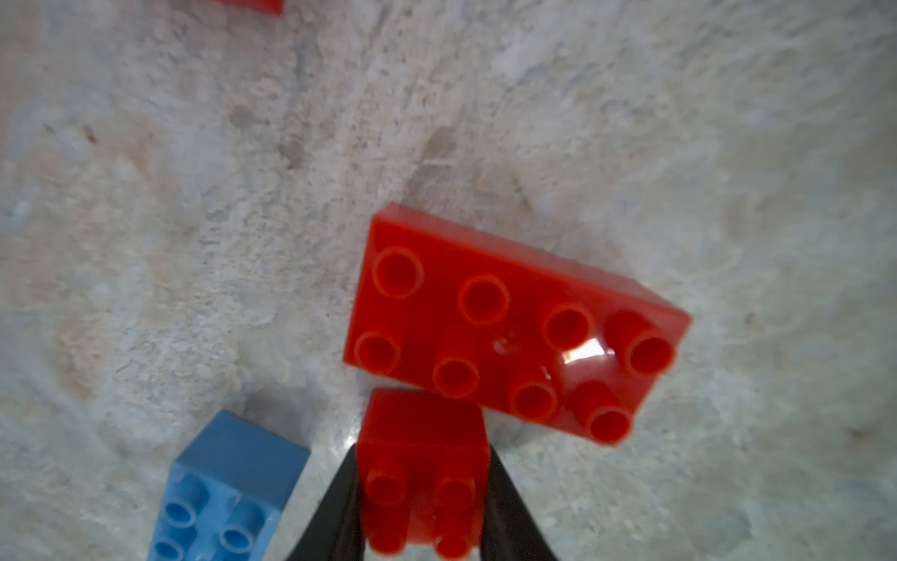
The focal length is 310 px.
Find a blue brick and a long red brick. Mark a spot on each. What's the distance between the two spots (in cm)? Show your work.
Blue brick: at (233, 465), depth ~ 8.9 cm
Long red brick: at (509, 315), depth ~ 6.1 cm
Offset in the image plane ~ 8.3 cm
Depth offset = 8.9 - 6.1 = 2.8 cm
Total distance = sqrt(offset in the image plane**2 + depth offset**2) = sqrt(8.3**2 + 2.8**2) = 8.8 cm
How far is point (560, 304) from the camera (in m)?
0.058
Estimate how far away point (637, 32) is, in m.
0.062
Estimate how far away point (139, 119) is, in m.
0.075
